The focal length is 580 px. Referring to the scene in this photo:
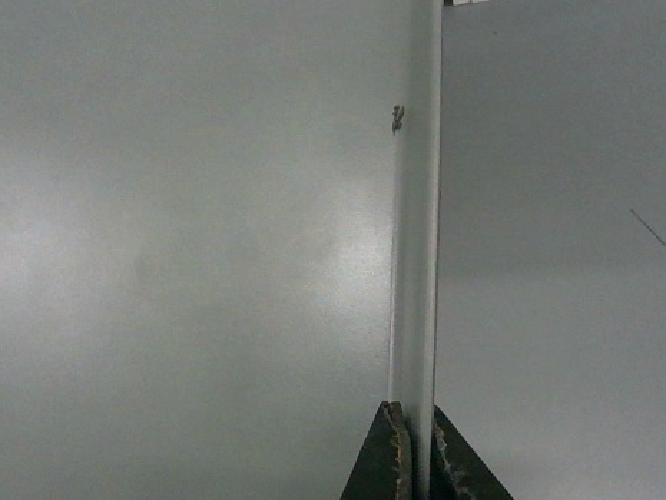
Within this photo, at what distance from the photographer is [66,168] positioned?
142 millimetres

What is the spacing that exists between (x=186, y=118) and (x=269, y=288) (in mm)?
48

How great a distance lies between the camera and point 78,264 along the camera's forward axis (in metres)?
0.13

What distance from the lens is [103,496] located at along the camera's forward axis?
0.385 feet

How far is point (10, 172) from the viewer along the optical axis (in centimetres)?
14.7

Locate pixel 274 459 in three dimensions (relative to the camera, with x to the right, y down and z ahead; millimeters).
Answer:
(-12, 41, 109)

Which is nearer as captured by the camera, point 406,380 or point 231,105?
point 406,380

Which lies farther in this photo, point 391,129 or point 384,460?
point 391,129

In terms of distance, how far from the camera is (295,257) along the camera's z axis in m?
0.12

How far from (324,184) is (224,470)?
6.3 centimetres

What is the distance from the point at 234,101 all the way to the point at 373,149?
0.04 meters

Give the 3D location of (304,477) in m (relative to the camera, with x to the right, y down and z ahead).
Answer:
(-0.006, 0.043, 0.106)

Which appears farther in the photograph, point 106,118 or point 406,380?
point 106,118

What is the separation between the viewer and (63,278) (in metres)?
0.13

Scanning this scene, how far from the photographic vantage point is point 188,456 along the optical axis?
0.375 feet

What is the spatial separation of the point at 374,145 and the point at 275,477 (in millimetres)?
71

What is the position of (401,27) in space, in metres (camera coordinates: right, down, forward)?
(0.015, -0.050, 0.131)

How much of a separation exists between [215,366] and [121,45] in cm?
8.8

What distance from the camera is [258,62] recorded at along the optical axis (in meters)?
0.14

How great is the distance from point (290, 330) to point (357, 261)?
0.064 ft

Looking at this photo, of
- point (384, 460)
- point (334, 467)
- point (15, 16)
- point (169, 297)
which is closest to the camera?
point (384, 460)

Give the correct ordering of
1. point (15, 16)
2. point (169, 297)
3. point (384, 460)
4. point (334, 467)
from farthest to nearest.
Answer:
1. point (15, 16)
2. point (169, 297)
3. point (334, 467)
4. point (384, 460)

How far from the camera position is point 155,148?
0.450 feet
